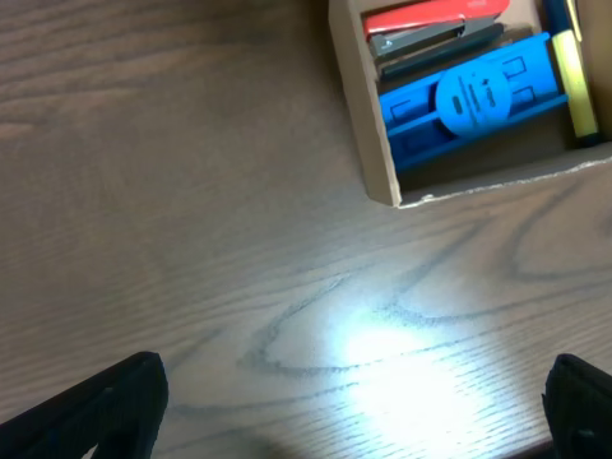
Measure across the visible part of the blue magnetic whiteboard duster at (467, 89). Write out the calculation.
Actual span ~ 5.0 cm
Edge pixels: (457, 65), (485, 134)
Span in pixels = sqrt((485 - 457)**2 + (134 - 65)**2) = 74 px
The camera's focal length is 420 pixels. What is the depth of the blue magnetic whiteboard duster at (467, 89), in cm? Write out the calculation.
Depth = focal length * actual span / span in pixels = 420 * 5.0 / 74 = 28.4 cm
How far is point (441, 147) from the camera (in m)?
0.286
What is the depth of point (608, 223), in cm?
33.2
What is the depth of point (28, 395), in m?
0.306
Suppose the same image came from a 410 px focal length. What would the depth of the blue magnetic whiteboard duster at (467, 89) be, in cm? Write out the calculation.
Depth = focal length * actual span / span in pixels = 410 * 5.0 / 74 = 27.7 cm
